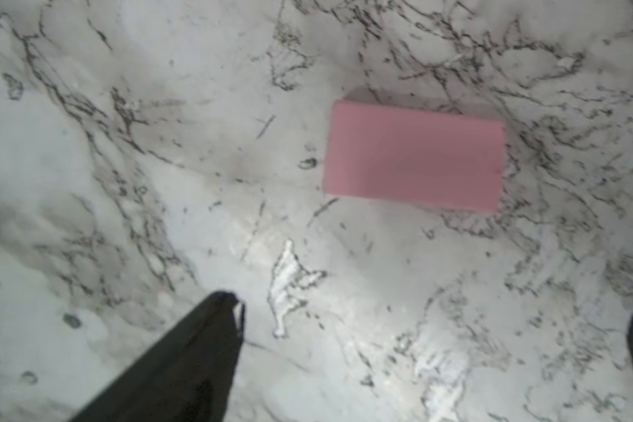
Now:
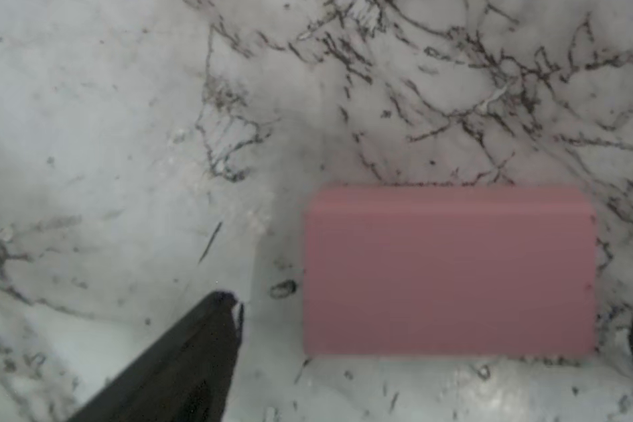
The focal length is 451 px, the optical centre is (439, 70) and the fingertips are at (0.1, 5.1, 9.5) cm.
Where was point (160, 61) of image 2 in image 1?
[250, 9]
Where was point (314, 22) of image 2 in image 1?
out of view
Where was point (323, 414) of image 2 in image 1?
[323, 250]
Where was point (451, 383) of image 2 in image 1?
[408, 238]
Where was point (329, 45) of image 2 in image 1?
[356, 13]
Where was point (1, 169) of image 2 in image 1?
[139, 64]
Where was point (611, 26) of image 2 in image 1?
[531, 24]
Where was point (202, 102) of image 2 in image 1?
[272, 38]
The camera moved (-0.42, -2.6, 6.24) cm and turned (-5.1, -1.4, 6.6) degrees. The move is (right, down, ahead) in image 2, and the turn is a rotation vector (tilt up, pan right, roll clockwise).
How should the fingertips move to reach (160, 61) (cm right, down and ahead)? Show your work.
Match in image 1: (250, 9)
Lens distortion: small
Without the rotation = (250, 9) rotated by (5.1, 1.4, -6.6) degrees = (252, -10)
Parallax in x = 252 − 160 = 92 px
Pixels from centre = 252 − 439 = -187 px
Depth = (focal length × move right − pixels from centre × move ahead) ÷ parallax = (451 × (-0.42) − (-187) × 6.24) ÷ 92 = (-189.42 − (-1166.88)) ÷ 92 = 977.46 ÷ 92 = 10.6 cm
Right of the camera = (x − centre x) × depth ÷ focal length = (160 − 439) × 10.6 ÷ 451 = -6.6 cm
Down from the camera = (y − centre y) × depth ÷ focal length = (61 − 70) × 10.6 ÷ 451 = -0.2 cm
Offset = (right, down, depth) − fingertips = (-6.6, -0.2, 10.6) − (0.1, 5.1, 9.5) = (-6.7, -5.3, 1.1) cm
Between the fingers? no
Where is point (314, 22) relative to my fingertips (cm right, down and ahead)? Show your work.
Match in image 1: out of view, so can't triangulate
Depth ≈ 10.5 cm
Right of the camera = (x − centre x) × depth ÷ focal length = (314 − 439) × 10.5 ÷ 451 = -2.9 cm
Down from the camera = (y − centre y) × depth ÷ focal length = (22 − 70) × 10.5 ÷ 451 = -1.1 cm
Offset = (right, down, depth) − fingertips = (-2.9, -1.1, 10.5) − (0.1, 5.1, 9.5) = (-3.0, -6.2, 1.0) cm
Between the fingers? no
